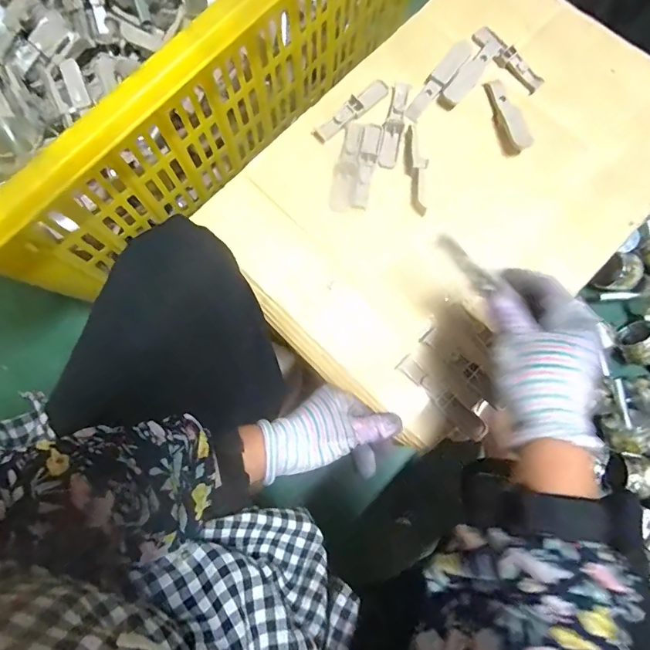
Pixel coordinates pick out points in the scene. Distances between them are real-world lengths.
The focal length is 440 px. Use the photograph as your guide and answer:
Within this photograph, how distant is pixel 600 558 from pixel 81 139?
1.563 feet

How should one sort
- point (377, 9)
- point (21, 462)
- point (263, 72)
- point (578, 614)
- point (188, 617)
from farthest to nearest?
1. point (377, 9)
2. point (263, 72)
3. point (188, 617)
4. point (21, 462)
5. point (578, 614)

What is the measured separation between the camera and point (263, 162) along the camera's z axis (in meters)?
0.476

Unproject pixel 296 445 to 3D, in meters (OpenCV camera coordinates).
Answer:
(-0.025, 0.106, 0.385)

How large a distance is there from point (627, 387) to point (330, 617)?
0.559 meters

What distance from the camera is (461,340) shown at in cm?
43.4

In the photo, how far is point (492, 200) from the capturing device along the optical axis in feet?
1.522

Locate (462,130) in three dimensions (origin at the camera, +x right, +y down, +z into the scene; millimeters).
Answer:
(149, -212, 479)

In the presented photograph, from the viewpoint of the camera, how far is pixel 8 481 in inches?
10.65

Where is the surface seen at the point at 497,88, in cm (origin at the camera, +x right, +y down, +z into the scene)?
(19.1, -26.2, 48.7)

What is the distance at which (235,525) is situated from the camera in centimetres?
39.9

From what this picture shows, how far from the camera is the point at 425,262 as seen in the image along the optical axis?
1.476 ft

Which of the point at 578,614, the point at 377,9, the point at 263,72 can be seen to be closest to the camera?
the point at 578,614

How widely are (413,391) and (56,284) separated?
17.55 inches

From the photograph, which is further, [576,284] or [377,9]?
[377,9]

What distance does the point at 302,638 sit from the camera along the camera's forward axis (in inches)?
13.47

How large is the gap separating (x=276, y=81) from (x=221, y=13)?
0.594ft

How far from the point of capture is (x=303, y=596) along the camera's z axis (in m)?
0.385

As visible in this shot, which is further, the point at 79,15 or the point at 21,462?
the point at 79,15

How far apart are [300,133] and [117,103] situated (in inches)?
7.33

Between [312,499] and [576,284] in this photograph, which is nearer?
[576,284]

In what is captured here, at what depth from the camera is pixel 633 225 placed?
1.502ft

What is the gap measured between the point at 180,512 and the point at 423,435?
0.736 feet
